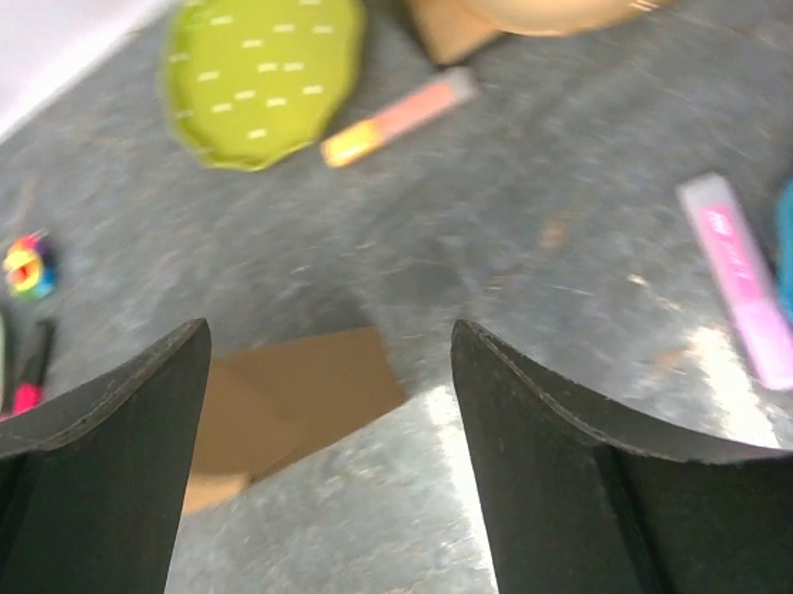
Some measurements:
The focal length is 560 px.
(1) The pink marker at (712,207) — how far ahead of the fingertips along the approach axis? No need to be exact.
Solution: Around 5 inches
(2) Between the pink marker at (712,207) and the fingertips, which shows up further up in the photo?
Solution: The pink marker at (712,207)
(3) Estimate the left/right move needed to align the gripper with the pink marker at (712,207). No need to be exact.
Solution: Right: 8 inches
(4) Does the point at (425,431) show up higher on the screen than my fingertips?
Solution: No
